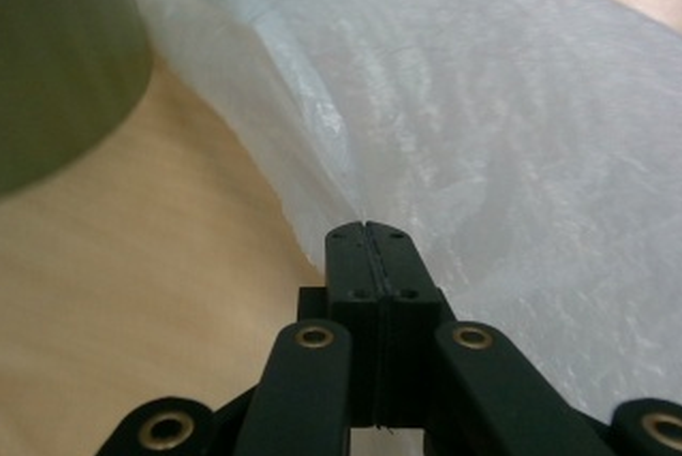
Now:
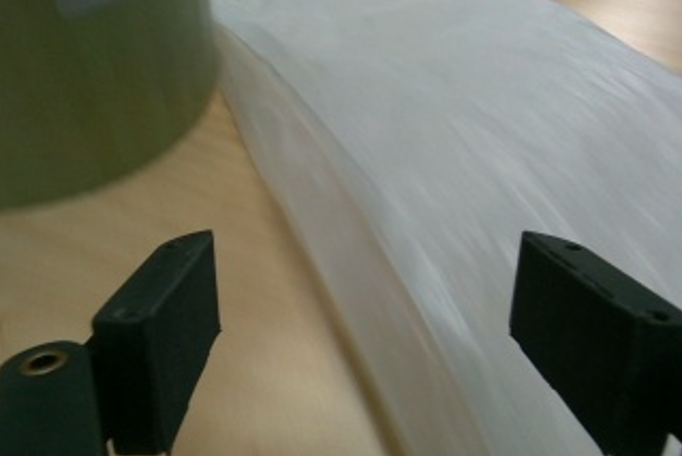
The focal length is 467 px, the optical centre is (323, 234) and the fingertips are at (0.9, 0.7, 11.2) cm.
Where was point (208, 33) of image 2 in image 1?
[126, 2]
